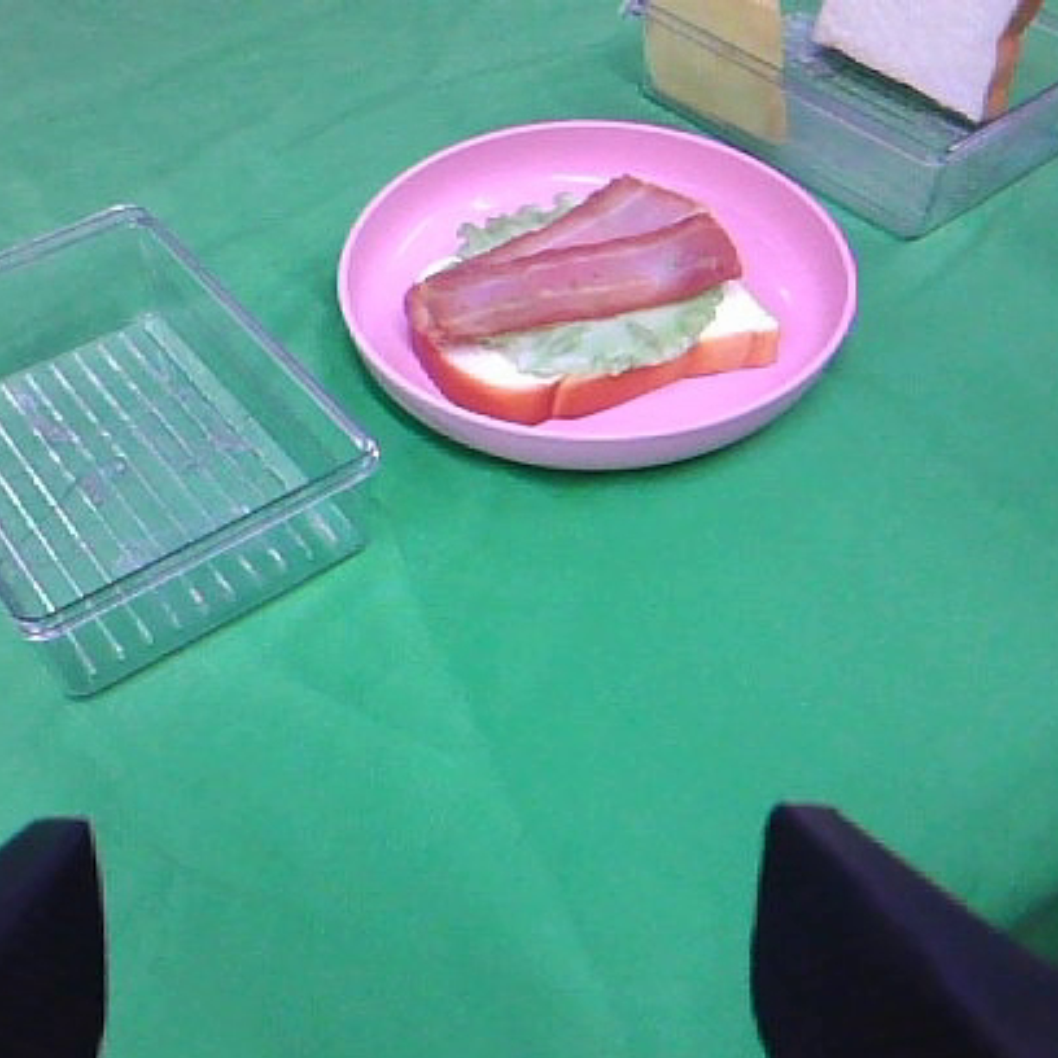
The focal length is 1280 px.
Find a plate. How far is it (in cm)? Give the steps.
Position in the image: (794, 247)
Endpoints: (338, 294), (854, 294)
Size in the image = 854 − 338 = 516 px
True size ≈ 20.6 cm
Distance from the camera = focal length × true size ÷ size in the image = 1280 × 20.6 ÷ 516 = 51.1 cm
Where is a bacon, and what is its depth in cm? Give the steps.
Position in the image: (475, 299)
Endpoints: (407, 316), (731, 247)
Size in the image = √((731 − 407)² + (316 − 247)²) = 331 px
True size ≈ 13.6 cm
Distance from the camera = focal length × true size ÷ size in the image = 1280 × 13.6 ÷ 331 = 52.6 cm
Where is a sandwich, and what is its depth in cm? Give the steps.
Position in the image: (569, 309)
Endpoints: (413, 350), (737, 258)
Size in the image = √((737 − 413)² + (350 − 258)²) = 337 px
True size ≈ 13.8 cm
Distance from the camera = focal length × true size ÷ size in the image = 1280 × 13.8 ÷ 337 = 52.4 cm
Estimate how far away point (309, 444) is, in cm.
47.9
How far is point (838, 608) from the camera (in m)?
0.448
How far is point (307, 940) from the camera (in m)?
0.376
